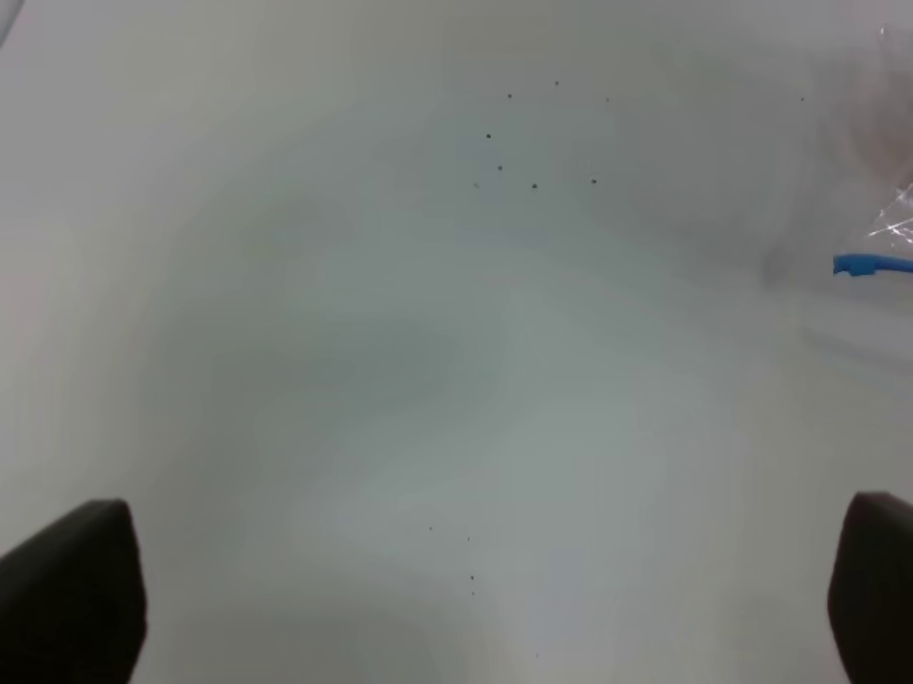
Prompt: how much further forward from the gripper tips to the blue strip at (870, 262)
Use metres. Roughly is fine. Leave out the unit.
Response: 0.33

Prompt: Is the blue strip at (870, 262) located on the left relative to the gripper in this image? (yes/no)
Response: no

